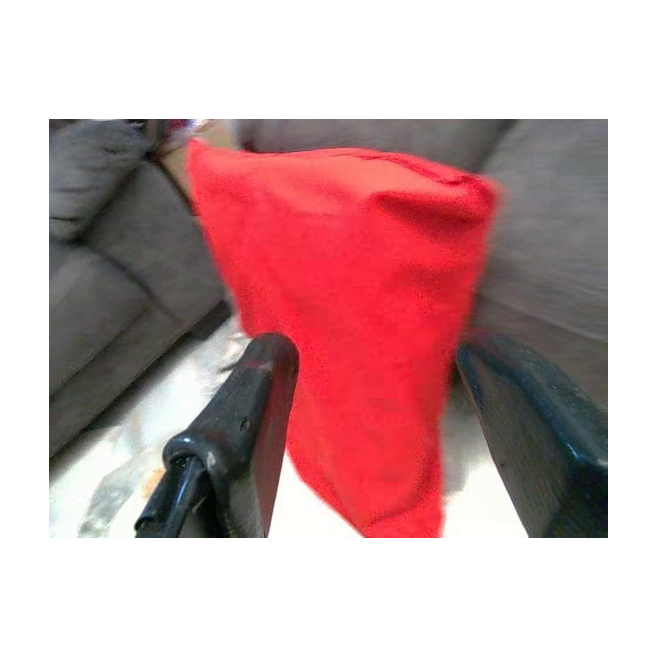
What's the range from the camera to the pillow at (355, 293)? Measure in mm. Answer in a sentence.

I'd estimate 275 millimeters.

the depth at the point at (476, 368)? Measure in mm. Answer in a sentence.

It's roughly 92 millimeters from the lens.

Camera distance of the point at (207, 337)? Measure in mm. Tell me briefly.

Approximately 1038 millimeters.

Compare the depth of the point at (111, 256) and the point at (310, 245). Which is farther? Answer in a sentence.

The point at (111, 256) lies farther out.

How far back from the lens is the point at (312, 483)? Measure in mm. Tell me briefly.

Close to 633 millimeters.

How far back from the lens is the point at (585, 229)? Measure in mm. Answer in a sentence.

Its depth is about 276 millimeters.

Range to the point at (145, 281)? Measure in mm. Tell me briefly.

Estimated at 852 millimeters.

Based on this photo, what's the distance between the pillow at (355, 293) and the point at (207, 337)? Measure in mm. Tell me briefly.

Estimated: 852 millimeters.

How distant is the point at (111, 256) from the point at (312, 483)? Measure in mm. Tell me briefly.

Somewhere around 667 millimeters.

